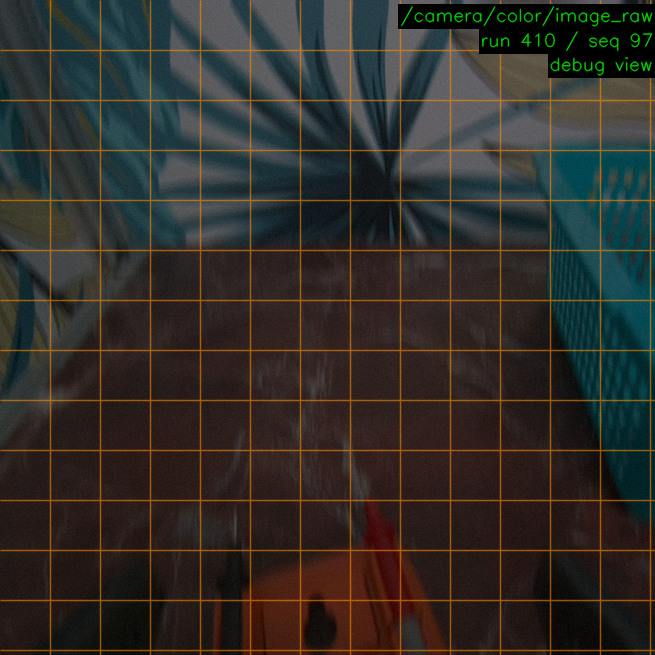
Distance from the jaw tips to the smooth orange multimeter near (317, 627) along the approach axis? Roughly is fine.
0.02 meters
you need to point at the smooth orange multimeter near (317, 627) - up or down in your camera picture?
down
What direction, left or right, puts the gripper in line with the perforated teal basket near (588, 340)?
right
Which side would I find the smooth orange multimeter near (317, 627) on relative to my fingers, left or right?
left
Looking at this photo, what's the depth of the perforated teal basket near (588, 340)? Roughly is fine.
0.22 meters
